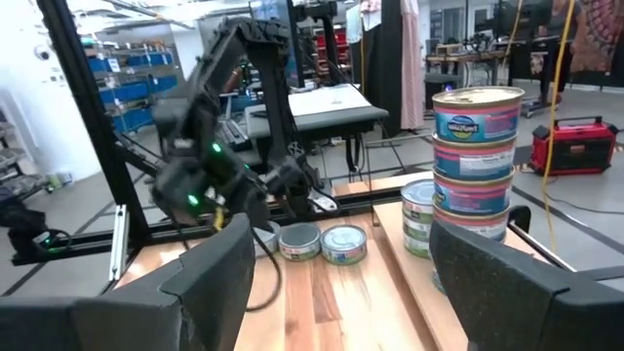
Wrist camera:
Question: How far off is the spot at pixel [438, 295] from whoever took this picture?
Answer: 0.41 m

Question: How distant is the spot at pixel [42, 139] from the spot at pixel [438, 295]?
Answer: 4.84 m

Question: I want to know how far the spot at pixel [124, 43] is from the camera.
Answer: 4.99 m

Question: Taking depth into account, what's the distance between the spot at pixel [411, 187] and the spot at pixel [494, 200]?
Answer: 0.16 m

